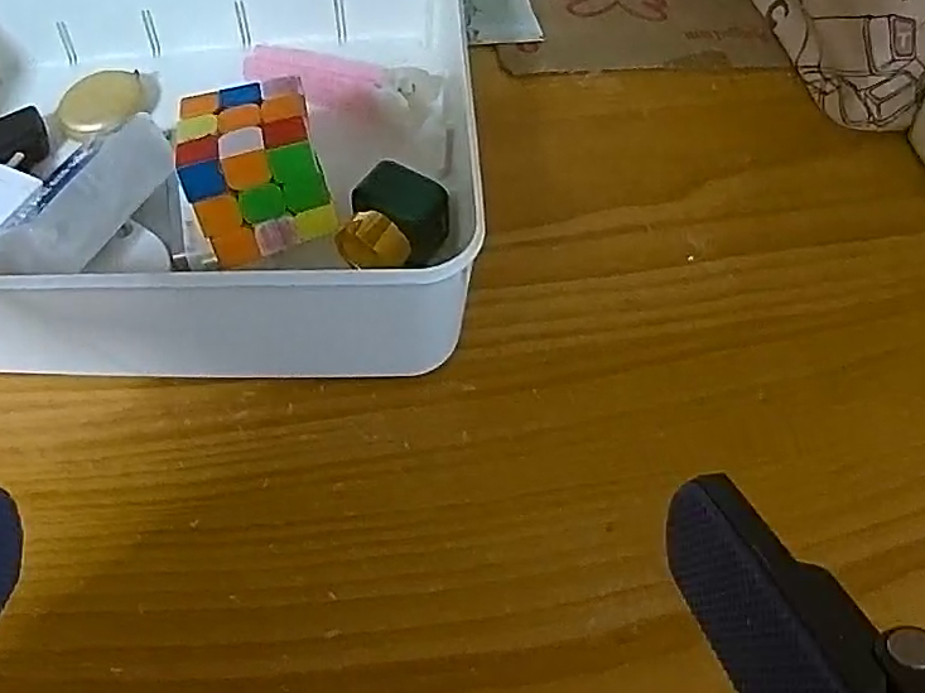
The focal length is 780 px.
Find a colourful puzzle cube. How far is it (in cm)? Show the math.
Position in the image: (247, 168)
Endpoints: (183, 189), (315, 153)
Span in pixels = √((315 - 183)² + (189 - 153)²) = 137 px
Real span ≈ 5.4 cm
Distance = focal length · real span / span in pixels = 780 · 5.4 / 137 = 30.7 cm
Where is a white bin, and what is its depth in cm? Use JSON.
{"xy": [3, 37], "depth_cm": 45.9}
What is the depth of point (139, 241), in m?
0.356
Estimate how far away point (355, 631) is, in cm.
26.5
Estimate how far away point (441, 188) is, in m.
0.335
